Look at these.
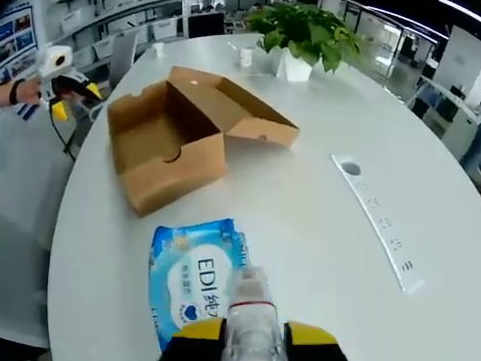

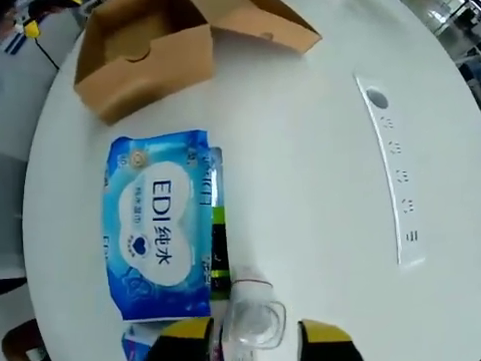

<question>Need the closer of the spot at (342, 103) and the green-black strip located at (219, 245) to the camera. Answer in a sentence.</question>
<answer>The nearer to the camera, of the spot at (342, 103) and the green-black strip located at (219, 245), is the green-black strip located at (219, 245).</answer>
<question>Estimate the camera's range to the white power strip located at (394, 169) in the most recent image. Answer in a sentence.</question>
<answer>The white power strip located at (394, 169) in the most recent image sits 23.2 centimeters from the camera.</answer>
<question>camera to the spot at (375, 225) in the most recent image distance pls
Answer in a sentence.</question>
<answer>Looking through the camera, the spot at (375, 225) in the most recent image is about 21.2 centimeters away.</answer>
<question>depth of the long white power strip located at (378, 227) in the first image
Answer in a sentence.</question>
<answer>The distance from the camera to the long white power strip located at (378, 227) in the first image is 28.9 centimeters.</answer>
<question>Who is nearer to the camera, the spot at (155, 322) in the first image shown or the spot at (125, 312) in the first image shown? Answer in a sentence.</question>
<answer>Of the spot at (155, 322) in the first image shown and the spot at (125, 312) in the first image shown, the camera is closer to the spot at (155, 322) in the first image shown.</answer>
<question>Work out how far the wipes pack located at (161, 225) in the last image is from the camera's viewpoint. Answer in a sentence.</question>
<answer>Looking through the camera, the wipes pack located at (161, 225) in the last image is about 17.2 centimeters away.</answer>
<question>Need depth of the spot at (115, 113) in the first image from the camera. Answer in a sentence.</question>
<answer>The depth of the spot at (115, 113) in the first image is 41.2 centimeters.</answer>
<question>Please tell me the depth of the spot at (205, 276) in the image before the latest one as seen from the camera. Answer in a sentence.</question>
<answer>The range from the camera to the spot at (205, 276) in the image before the latest one is 20.7 centimeters.</answer>
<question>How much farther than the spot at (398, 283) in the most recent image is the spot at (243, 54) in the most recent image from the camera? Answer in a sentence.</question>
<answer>Relative to the spot at (398, 283) in the most recent image, the spot at (243, 54) in the most recent image is further back by 8.1 centimeters.</answer>
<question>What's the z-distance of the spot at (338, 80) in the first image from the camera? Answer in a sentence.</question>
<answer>The scene depth at the spot at (338, 80) in the first image is 73.3 centimeters.</answer>
